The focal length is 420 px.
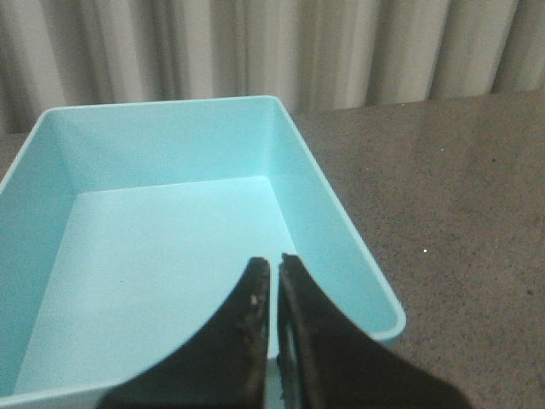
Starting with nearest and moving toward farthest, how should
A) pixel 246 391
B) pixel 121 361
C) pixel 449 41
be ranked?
pixel 246 391
pixel 121 361
pixel 449 41

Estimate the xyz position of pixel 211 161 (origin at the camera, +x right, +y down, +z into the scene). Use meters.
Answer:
(-0.069, -0.029, 0.473)

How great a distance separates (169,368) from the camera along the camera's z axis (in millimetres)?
61

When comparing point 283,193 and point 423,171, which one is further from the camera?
point 423,171

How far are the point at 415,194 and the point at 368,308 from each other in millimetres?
282

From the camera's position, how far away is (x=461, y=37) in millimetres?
683

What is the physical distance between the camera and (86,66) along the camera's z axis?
585mm

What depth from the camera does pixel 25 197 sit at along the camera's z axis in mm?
333

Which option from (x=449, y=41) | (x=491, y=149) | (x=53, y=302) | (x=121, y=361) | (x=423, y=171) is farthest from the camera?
(x=449, y=41)

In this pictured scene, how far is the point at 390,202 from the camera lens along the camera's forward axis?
0.48m

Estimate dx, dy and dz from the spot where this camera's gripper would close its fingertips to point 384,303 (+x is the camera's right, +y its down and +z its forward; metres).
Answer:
(0.060, 0.029, 0.110)

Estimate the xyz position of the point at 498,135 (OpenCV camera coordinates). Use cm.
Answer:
(34.2, -7.8, 64.2)

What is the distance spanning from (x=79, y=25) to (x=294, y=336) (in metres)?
0.59

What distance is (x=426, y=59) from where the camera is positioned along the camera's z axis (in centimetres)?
68.2

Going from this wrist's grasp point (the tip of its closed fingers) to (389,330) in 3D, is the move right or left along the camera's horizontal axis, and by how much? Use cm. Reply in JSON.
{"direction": "right", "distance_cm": 5.8}

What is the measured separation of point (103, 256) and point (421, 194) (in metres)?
0.35

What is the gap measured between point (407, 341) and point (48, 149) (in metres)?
0.36

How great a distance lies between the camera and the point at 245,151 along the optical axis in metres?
0.48

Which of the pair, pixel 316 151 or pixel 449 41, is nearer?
pixel 316 151

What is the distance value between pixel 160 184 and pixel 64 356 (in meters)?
0.22

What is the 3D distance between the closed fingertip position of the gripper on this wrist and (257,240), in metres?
0.29

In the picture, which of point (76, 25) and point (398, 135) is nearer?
point (76, 25)

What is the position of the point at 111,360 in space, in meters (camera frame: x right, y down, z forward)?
(-0.113, 0.120, 0.295)

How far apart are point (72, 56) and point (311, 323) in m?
0.59

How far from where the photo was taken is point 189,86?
0.63 meters

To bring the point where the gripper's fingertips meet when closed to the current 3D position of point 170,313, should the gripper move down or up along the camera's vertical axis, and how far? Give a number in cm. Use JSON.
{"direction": "down", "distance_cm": 6.6}

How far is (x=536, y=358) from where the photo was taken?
31.9 cm
